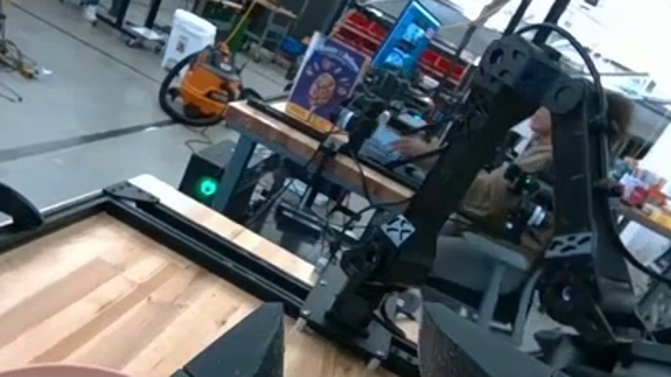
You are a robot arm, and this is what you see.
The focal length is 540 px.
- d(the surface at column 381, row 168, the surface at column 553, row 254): 1.38 m
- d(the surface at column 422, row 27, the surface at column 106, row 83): 2.70 m
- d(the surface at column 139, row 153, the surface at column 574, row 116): 3.23 m
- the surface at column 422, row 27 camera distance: 3.11 m
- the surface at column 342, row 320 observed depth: 0.69 m
